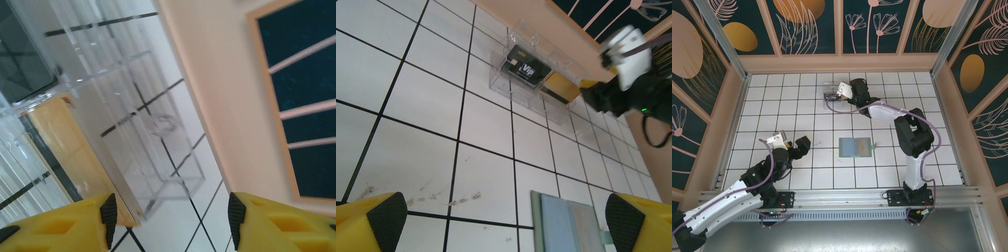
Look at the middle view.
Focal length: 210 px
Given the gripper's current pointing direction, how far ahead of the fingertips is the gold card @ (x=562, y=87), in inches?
approximately 14.2 in

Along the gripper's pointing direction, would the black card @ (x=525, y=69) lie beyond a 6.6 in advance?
yes

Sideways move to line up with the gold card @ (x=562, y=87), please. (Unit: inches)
right by 4.7 in

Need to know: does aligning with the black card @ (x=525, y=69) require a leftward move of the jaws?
no

